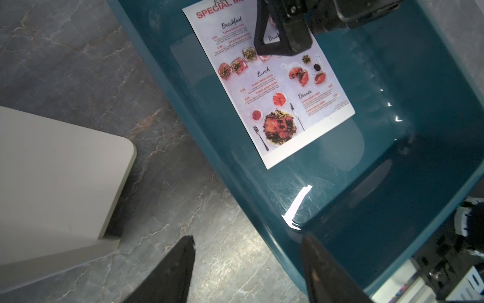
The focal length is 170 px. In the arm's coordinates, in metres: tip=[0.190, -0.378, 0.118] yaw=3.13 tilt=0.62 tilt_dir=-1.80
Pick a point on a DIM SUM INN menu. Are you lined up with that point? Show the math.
DIM SUM INN menu: at (288, 97)
Where the gripper would land if lowered straight down: (230, 208)
Gap right in the image ~ 0.070 m
Gap up in the image ~ 0.126 m
Image right, in the arm's axes = (cos(yaw), sin(yaw)) = (cos(3.13), sin(3.13)) = (-1.000, 0.012)
Image up, in the arm's axes = (-sin(yaw), cos(yaw)) = (-0.012, -1.000)
Move = gap right * image right + gap up * image up = 0.070 * (-1.000, 0.012) + 0.126 * (-0.012, -1.000) = (-0.072, -0.125) m
New position = tip + move = (0.190, -0.378) + (-0.072, -0.125) = (0.118, -0.503) m
Distance to move = sqrt((-0.072)**2 + (-0.125)**2) = 0.144 m
Lined up (within 0.02 m)? 0.144 >= 0.02, so no
